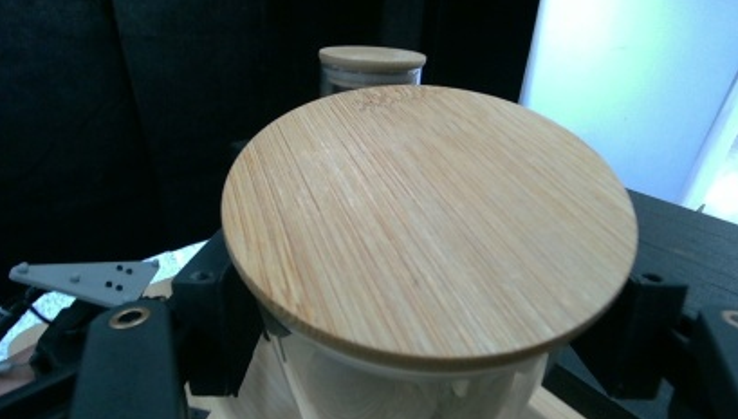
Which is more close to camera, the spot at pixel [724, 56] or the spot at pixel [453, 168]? The spot at pixel [453, 168]
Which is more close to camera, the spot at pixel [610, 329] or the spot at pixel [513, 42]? The spot at pixel [610, 329]
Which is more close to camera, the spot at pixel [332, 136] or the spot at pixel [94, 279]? The spot at pixel [332, 136]
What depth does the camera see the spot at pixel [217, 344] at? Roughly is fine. Approximately 3 in
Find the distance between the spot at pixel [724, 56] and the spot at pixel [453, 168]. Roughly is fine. Approximately 68 in
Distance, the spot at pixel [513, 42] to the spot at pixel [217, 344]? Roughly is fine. Approximately 65 in
